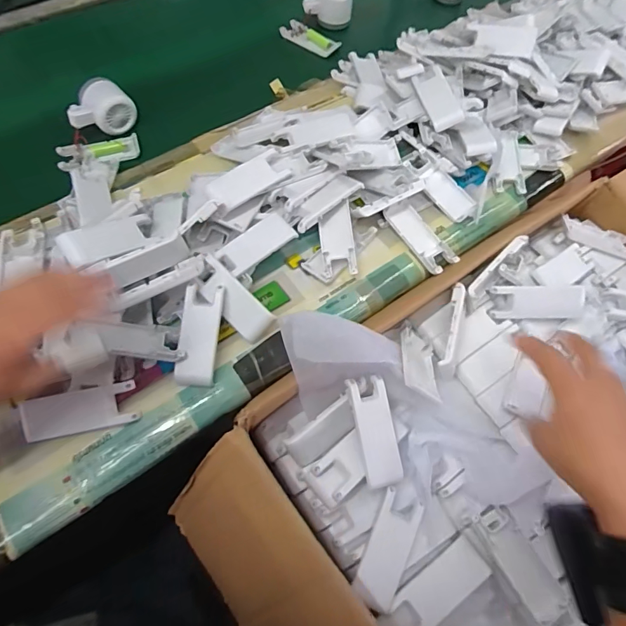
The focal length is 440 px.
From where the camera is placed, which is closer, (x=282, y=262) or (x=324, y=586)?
(x=324, y=586)

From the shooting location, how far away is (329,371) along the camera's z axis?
16.00 inches

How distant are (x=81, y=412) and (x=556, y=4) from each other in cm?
88.5

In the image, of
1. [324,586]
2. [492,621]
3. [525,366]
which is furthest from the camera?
[525,366]

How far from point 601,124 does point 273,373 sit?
0.646 m

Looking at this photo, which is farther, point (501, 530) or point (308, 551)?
point (501, 530)

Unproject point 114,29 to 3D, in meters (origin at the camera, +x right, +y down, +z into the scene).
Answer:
(-0.353, -0.504, 0.778)

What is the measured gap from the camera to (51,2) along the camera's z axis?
752 mm

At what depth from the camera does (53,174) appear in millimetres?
626

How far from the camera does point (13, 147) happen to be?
1.992 feet

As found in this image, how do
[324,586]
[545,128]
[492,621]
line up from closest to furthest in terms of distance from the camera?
1. [324,586]
2. [492,621]
3. [545,128]

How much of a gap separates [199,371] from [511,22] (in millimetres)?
652

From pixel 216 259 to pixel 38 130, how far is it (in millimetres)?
374

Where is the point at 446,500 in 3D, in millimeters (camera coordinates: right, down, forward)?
(134, 189, 442)

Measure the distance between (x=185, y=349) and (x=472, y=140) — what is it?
44.8 cm

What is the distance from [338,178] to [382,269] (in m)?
0.124

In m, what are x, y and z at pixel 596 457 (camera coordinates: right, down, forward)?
(0.173, 0.088, 0.267)

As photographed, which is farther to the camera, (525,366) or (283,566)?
(525,366)

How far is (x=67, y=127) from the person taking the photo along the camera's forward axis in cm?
62.3

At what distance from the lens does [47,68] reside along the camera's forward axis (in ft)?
2.401

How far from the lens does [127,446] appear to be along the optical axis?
413 millimetres

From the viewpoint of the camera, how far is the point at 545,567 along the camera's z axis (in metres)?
0.415

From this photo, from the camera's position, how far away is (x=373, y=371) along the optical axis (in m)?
0.438
